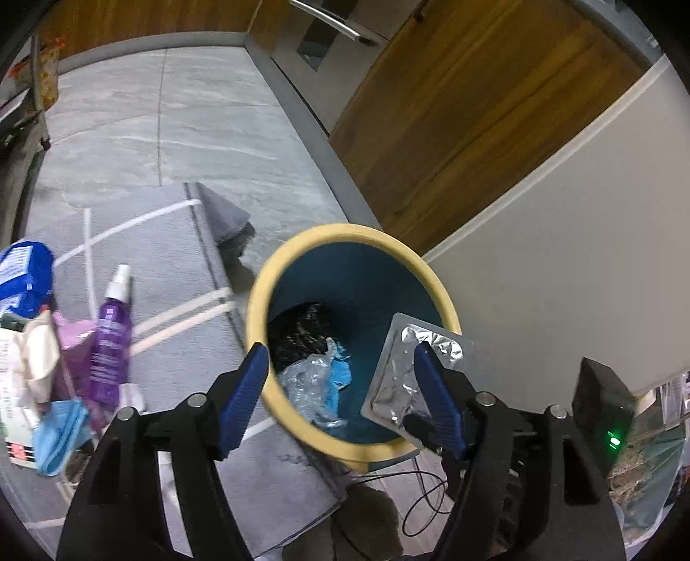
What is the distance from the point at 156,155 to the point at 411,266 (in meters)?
0.665

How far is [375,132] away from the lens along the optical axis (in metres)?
0.508

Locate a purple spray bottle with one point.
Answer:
(110, 341)

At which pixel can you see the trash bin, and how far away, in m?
[259,311], 0.215 m

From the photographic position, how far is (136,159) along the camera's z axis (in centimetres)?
46.7

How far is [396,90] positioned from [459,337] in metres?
0.499

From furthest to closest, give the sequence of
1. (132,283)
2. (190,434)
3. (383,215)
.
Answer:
(383,215) → (132,283) → (190,434)

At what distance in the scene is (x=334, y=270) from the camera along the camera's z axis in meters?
0.356

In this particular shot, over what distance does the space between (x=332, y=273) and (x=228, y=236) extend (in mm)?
161

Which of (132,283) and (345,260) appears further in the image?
(345,260)

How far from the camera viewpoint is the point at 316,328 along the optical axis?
43.1 cm

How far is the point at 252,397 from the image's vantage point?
0.093 meters

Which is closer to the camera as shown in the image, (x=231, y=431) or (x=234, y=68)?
(x=231, y=431)

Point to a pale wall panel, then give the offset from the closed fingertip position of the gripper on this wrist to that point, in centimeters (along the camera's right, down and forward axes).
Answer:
[560, 216], offset (23.7, -10.6, 7.5)

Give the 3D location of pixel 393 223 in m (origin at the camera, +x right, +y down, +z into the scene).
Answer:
(0.110, -0.127, 0.549)

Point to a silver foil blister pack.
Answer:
(410, 367)

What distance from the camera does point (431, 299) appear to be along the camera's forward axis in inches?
13.31

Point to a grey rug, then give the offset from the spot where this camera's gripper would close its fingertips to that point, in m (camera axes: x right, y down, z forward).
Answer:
(173, 259), offset (-0.168, -0.058, 0.095)

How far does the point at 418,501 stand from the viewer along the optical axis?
0.437 meters

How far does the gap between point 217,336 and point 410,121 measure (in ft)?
1.594

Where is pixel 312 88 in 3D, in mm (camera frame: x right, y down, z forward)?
(-85, -575, 626)

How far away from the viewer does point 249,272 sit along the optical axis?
1.660ft
